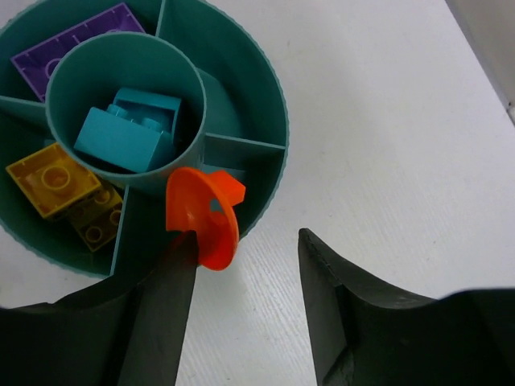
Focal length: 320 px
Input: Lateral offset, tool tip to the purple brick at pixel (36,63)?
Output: 4.2 in left or so.
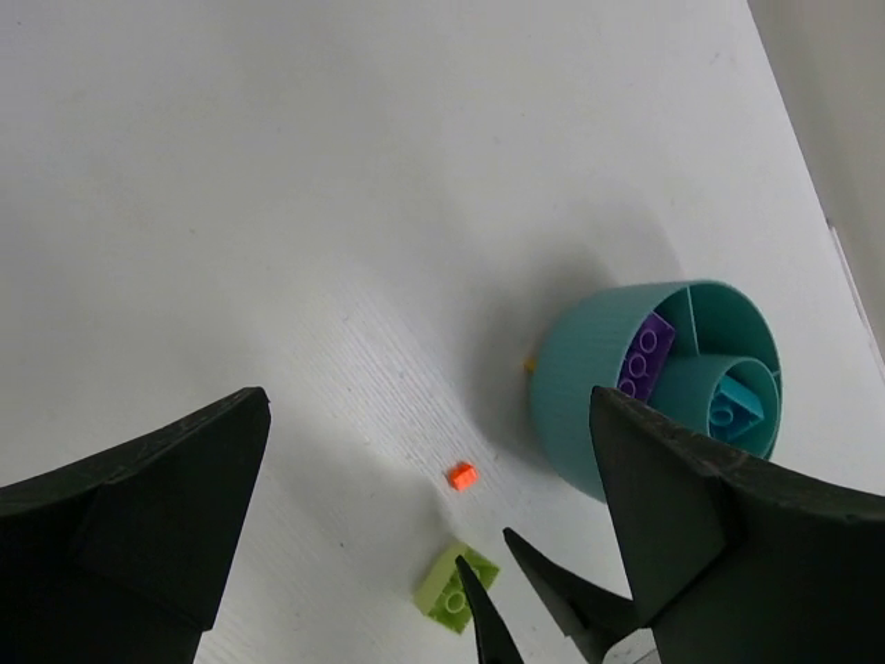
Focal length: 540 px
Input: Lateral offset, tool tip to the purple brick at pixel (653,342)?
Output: 4.9 in right or so.
